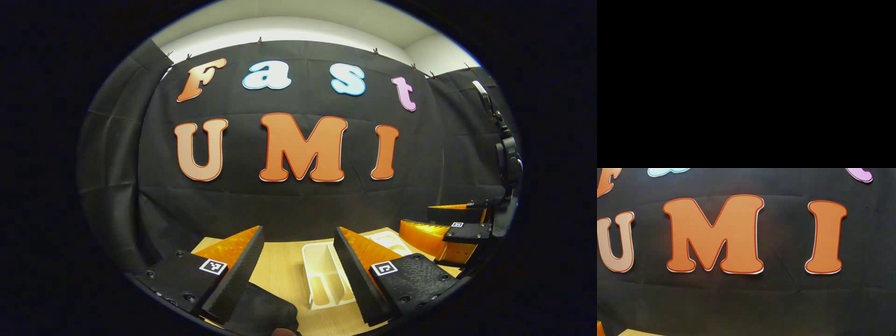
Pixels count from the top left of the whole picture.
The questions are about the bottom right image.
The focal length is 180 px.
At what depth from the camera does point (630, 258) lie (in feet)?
2.082

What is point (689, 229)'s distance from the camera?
0.606 m

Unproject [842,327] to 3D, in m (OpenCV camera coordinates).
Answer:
(0.479, 0.371, 0.647)

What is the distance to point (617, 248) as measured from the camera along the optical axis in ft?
2.076

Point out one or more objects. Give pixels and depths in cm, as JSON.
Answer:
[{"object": "black cloth wall", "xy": [721, 304], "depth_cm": 64.8}]

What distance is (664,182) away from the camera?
596 millimetres

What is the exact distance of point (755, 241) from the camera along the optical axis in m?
0.602

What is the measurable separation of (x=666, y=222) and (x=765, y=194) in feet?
1.283

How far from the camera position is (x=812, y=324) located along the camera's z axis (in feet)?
2.143

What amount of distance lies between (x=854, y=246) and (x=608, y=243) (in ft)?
3.574

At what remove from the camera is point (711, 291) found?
64.2 centimetres

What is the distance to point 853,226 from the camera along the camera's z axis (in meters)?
0.583

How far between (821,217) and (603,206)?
96.7cm

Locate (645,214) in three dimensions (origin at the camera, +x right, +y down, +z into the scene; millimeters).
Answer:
(-406, -194, 611)

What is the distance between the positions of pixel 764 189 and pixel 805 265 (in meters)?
0.344
